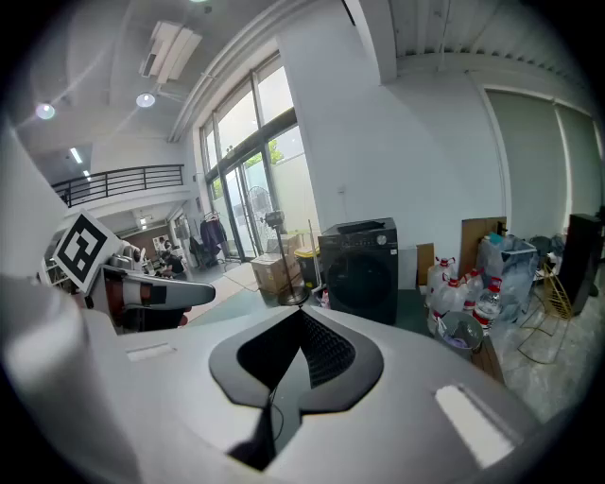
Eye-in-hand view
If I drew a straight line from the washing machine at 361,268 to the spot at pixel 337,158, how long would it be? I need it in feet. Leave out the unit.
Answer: 4.2
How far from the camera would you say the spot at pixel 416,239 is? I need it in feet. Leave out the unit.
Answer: 4.4
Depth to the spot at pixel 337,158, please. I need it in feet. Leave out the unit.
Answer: 5.0
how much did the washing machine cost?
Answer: can't tell from the photo
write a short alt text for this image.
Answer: a fisheye view past a gripper into a bright, high-ceilinged room with tall windows and assorted items along the wall.
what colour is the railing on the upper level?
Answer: the railing up there is black.
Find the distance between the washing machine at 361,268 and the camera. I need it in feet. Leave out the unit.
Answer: 3.3
